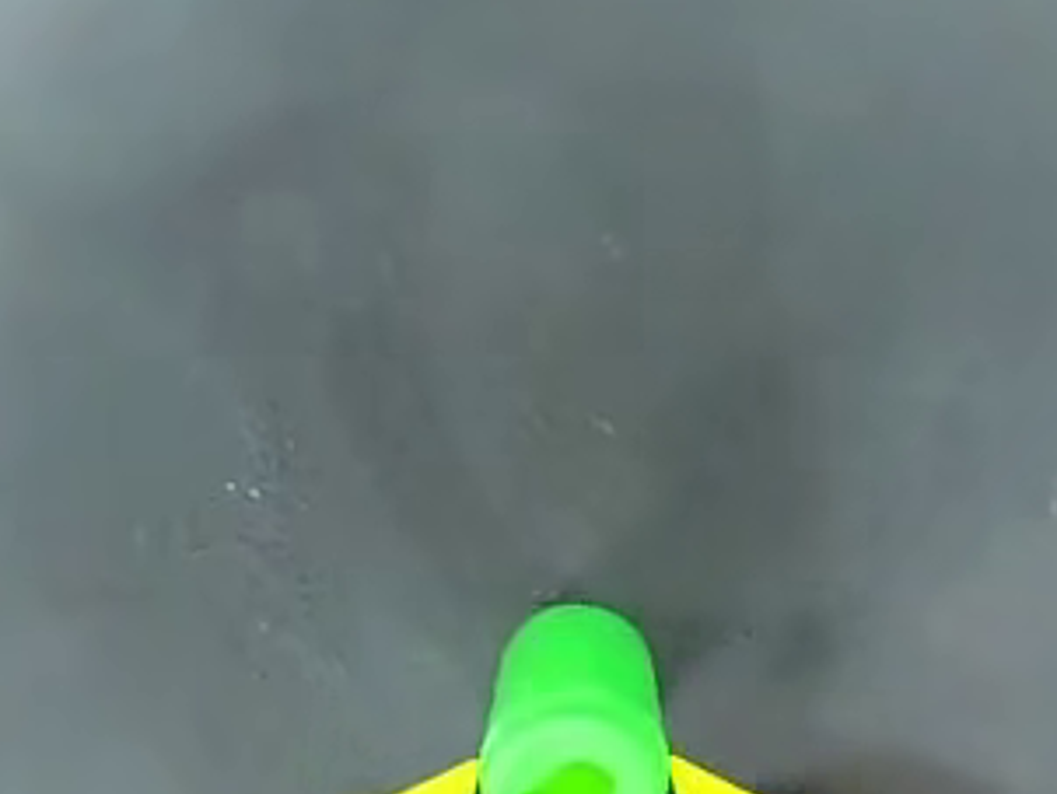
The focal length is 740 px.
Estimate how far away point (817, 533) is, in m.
0.134
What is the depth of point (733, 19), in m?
0.137
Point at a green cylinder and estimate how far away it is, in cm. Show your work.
Pixel: (579, 736)
Opposite edges: (484, 743), (666, 743)
Size in the image = 666 - 484 = 182 px
Actual size: about 2.1 cm
Distance from the camera = focal length * actual size / size in the image = 740 * 2.1 / 182 = 8.5 cm
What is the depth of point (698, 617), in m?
0.133
